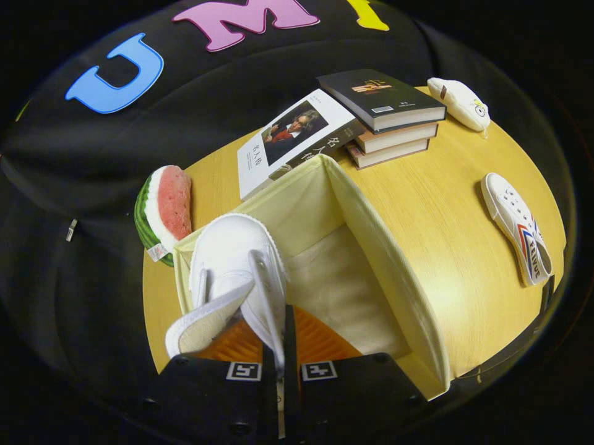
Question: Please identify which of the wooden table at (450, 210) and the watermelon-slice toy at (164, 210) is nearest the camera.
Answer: the wooden table

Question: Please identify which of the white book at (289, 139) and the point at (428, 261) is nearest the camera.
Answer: the point at (428, 261)

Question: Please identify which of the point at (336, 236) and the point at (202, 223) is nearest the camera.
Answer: the point at (336, 236)

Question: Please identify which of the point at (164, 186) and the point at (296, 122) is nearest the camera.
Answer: the point at (296, 122)

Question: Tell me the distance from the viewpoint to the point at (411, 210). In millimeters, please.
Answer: 305 mm

